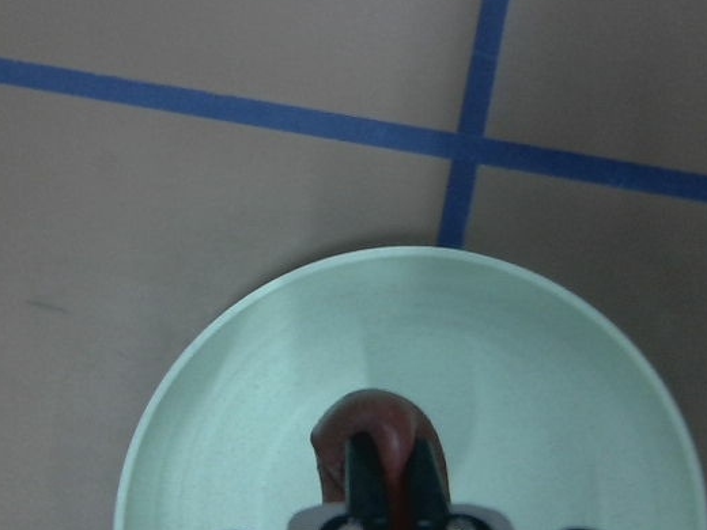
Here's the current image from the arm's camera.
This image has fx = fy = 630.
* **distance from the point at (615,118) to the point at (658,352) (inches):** 3.4
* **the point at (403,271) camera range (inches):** 8.5
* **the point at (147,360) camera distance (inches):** 9.3
